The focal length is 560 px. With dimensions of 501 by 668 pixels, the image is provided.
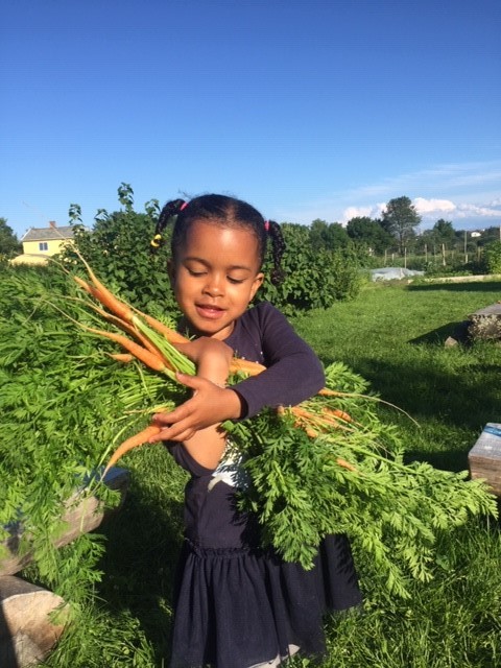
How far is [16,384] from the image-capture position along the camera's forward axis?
1.43 meters

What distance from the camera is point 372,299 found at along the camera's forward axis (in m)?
18.7

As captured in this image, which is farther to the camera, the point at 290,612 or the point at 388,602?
the point at 388,602

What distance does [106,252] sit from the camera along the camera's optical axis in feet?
32.6

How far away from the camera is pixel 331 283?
15047mm

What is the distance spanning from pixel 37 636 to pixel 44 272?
5.53ft

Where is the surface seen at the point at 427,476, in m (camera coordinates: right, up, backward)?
(0.57, -0.46, -1.80)

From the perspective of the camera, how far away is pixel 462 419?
523 cm

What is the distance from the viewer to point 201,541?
6.16ft

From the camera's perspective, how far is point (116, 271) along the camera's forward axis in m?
9.42

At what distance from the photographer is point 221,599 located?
187cm

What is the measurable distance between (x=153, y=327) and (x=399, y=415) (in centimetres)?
418

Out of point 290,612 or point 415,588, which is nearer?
point 290,612

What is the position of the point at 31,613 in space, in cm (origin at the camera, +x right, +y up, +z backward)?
(-97, -124, -249)

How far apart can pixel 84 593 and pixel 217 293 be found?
1410 mm

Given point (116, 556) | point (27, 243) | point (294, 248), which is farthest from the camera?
point (27, 243)

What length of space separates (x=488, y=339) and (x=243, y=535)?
7.23m

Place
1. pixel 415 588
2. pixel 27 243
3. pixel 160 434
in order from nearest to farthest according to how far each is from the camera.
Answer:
pixel 160 434, pixel 415 588, pixel 27 243

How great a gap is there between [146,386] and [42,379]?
0.92 ft

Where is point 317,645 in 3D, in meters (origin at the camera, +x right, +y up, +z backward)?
(0.24, -1.10, -1.97)

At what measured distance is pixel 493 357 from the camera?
736 centimetres

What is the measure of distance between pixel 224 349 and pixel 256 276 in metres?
0.29

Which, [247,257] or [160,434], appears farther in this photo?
[247,257]
